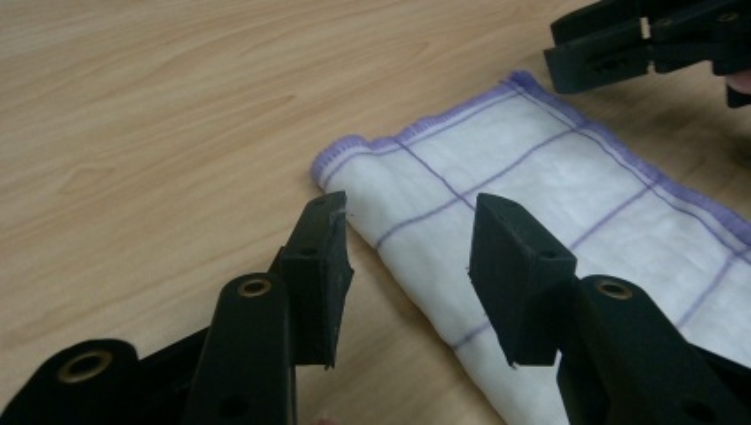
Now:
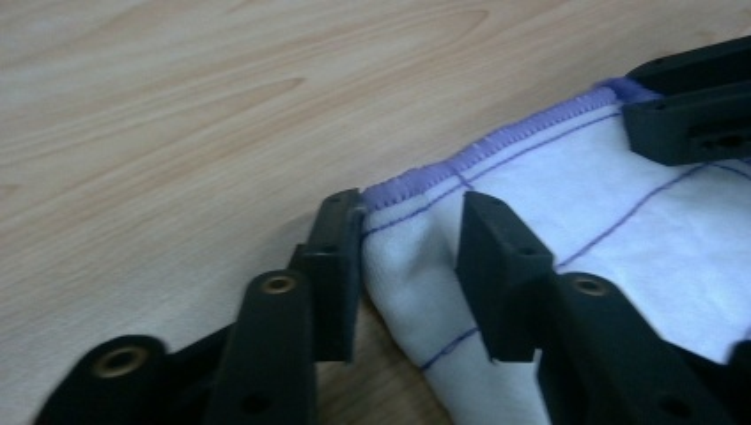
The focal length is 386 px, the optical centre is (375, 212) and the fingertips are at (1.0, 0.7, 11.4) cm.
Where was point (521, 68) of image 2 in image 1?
[451, 80]
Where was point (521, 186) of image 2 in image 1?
[441, 148]
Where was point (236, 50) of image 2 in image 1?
[247, 80]
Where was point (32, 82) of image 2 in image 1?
[115, 107]
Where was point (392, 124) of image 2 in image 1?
[356, 121]
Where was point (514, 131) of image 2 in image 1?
[438, 117]
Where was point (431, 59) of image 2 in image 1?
[385, 77]
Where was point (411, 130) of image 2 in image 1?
[369, 123]
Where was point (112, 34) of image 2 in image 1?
[163, 74]
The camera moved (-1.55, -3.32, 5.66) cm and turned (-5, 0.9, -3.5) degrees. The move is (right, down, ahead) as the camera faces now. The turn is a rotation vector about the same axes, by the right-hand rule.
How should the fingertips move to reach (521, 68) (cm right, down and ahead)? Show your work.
Same point in image 1: (451, 80)
Lens distortion: small
Corrected for the turn = (451, 80) rotated by (5, -0.9, 3.5) degrees = (456, 47)
Disparity in x = 456 - 521 = -65 px
Pixels from centre = 456 - 375 = 81 px
Depth = (focal length · move right - pixels from centre · move ahead) / disparity = (386 · (-1.55) - 81 · 5.66) / (-65) = (-598.3 - 458.46) / (-65) = -1056.76 / (-65) = 16.3 cm
Right of the camera = (x - centre x) · depth / focal length = (521 - 375) · 16.3 / 386 = 6.2 cm
Down from the camera = (y - centre y) · depth / focal length = (68 - 212) · 16.3 / 386 = -6.1 cm
From the fingertips = (right, down, depth) - fingertips = (6.2, -6.1, 16.3) - (1.0, 0.7, 11.4) = (5.2, -6.8, 4.9) cm
Would closing now pinch that exact spot? no
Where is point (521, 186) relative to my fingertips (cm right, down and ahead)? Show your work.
Same point in image 1: (441, 148)
Lens distortion: small
Corrected for the turn = (441, 148) rotated by (5, -0.9, 3.5) degrees = (441, 117)
Disparity in x = 441 - 521 = -80 px
Pixels from centre = 441 - 375 = 66 px
Depth = (focal length · move right - pixels from centre · move ahead) / disparity = (386 · (-1.55) - 66 · 5.66) / (-80) = (-598.3 - 373.56) / (-80) = -971.86 / (-80) = 12.1 cm
Right of the camera = (x - centre x) · depth / focal length = (521 - 375) · 12.1 / 386 = 4.6 cm
Down from the camera = (y - centre y) · depth / focal length = (186 - 212) · 12.1 / 386 = -0.8 cm
From the fingertips = (right, down, depth) - fingertips = (4.6, -0.8, 12.1) - (1.0, 0.7, 11.4) = (3.6, -1.5, 0.7) cm
Would closing now pinch that exact spot? maybe
